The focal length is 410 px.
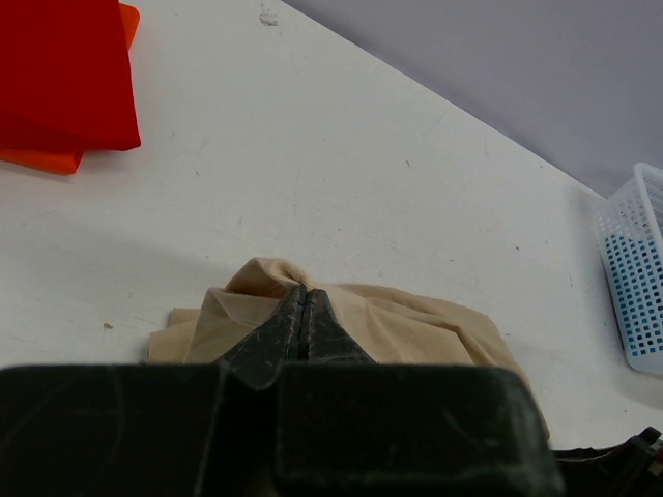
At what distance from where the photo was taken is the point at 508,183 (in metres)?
0.637

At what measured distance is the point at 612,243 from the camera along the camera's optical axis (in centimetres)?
65.9

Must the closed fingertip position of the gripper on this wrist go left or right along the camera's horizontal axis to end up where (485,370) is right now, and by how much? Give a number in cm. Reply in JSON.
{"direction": "right", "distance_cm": 1.9}

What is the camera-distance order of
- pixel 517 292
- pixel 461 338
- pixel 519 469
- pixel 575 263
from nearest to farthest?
pixel 519 469, pixel 461 338, pixel 517 292, pixel 575 263

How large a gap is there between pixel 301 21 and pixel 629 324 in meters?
0.652

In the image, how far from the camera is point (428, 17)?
21.80 inches

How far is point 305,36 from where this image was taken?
557 mm

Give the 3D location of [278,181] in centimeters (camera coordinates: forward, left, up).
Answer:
(44.7, 5.0, 7.8)

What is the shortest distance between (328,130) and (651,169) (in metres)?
0.537

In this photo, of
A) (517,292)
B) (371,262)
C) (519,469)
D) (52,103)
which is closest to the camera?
(519,469)

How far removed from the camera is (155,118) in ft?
1.350

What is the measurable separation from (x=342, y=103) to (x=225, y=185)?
21.9 centimetres

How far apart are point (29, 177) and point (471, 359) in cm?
44.1

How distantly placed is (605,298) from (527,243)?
0.170 meters

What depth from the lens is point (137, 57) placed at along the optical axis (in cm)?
42.8

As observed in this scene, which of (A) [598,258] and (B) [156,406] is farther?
(A) [598,258]

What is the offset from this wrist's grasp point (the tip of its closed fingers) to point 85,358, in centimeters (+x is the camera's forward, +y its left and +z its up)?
(15.9, 17.7, -6.5)

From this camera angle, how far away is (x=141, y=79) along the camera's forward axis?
1.379 feet

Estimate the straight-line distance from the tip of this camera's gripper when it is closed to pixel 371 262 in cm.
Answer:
31.8

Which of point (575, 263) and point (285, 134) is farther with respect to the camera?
point (575, 263)

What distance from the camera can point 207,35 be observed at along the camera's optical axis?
482 millimetres

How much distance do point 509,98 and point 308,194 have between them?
399 mm

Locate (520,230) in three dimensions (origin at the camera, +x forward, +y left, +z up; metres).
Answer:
(0.607, -0.295, 0.033)

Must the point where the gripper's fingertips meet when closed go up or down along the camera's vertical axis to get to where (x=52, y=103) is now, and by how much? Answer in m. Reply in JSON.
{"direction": "up", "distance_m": 0.133}

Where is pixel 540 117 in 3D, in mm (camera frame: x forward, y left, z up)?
(653, -351, 219)

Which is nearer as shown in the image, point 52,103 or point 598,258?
point 52,103

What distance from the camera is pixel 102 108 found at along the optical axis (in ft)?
1.090
